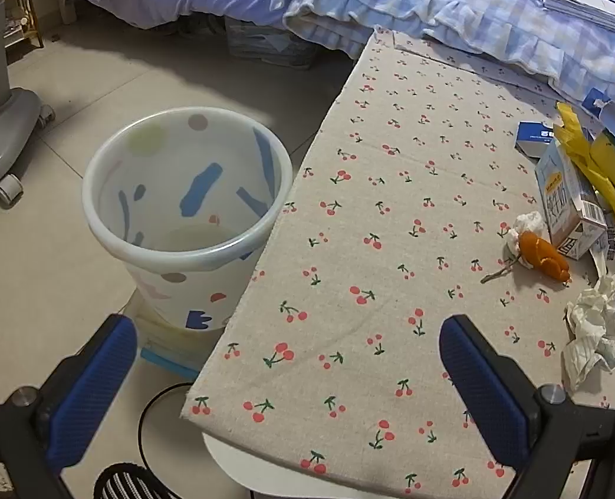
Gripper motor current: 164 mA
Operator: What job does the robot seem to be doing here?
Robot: Probably clearing rubbish off the table
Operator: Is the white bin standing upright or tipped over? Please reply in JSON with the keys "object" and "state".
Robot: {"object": "white bin", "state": "upright"}
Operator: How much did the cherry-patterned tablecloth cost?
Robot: The photo doesn't show what the tablecloth cost, so I can't tell.
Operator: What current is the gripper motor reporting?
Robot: 164 mA
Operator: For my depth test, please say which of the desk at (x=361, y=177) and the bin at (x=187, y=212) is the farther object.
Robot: the bin
